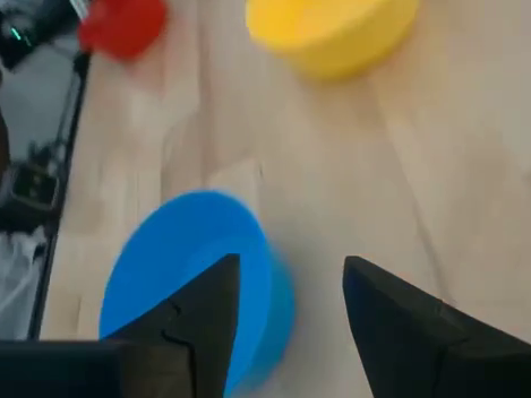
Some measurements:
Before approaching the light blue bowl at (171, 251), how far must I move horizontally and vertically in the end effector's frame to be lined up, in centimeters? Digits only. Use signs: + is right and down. [-7.1, 5.5]
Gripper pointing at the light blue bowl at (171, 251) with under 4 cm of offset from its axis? No
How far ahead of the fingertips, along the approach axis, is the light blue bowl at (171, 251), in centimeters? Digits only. 11.5
